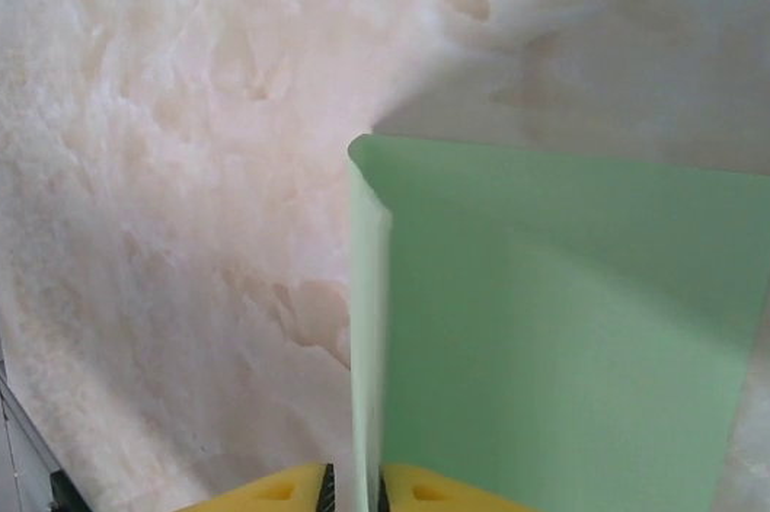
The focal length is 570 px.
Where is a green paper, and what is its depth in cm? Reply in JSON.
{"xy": [572, 303], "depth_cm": 12.4}
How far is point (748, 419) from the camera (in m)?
0.104
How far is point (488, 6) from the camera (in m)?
0.126
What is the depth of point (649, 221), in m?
0.110
